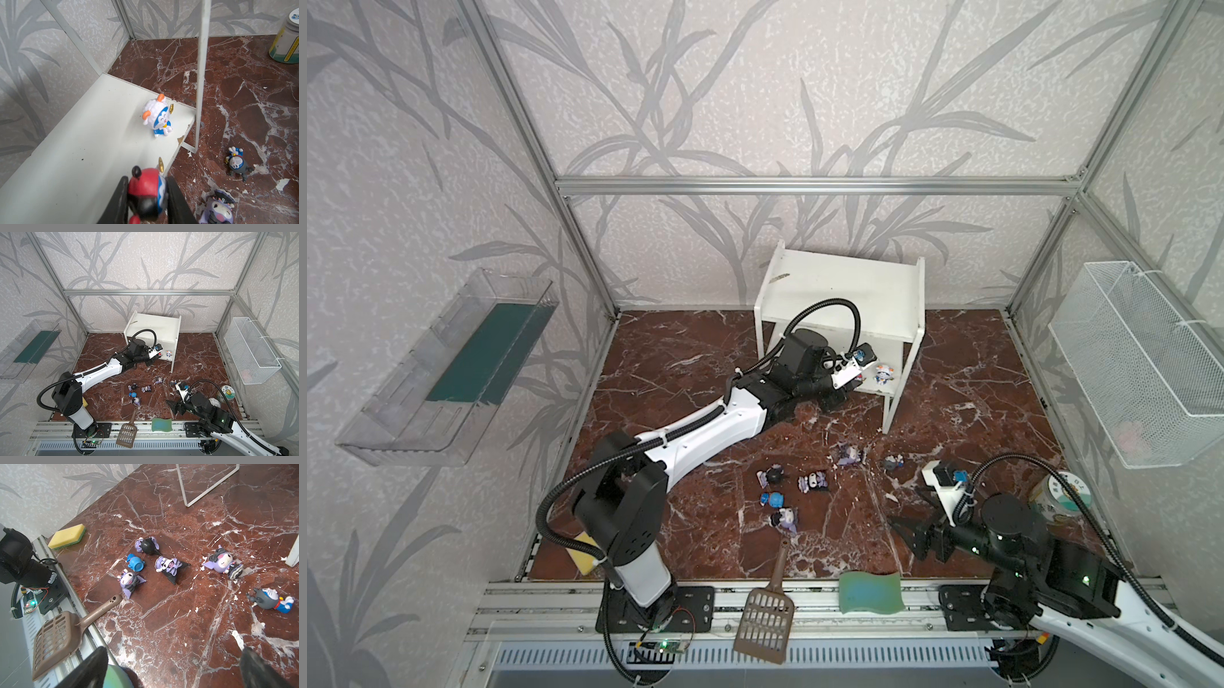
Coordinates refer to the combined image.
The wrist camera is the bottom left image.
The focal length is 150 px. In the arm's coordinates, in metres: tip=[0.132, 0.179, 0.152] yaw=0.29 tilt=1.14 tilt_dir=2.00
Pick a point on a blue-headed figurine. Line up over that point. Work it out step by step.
Blue-headed figurine: pixel (135, 562)
Going straight down, the gripper lands at: (202, 672)
Error right in the image: about -0.118 m
Error up in the image: about 0.193 m
Image right, in the arm's axes = (cos(yaw), sin(yaw)) = (cos(0.29), sin(0.29)) = (0.958, 0.286)
Image up, in the arm's axes = (-sin(yaw), cos(yaw)) = (-0.286, 0.958)
Move = error right * image right + error up * image up = -0.118 * (0.958, 0.286) + 0.193 * (-0.286, 0.958) = (-0.168, 0.151) m
Target = tip + move = (0.132, 0.179) + (-0.168, 0.151) = (-0.036, 0.330) m
Length of the move = sqrt((-0.168)^2 + 0.151^2) = 0.226 m
Already lined up (within 0.02 m)? 0.226 >= 0.02, so no
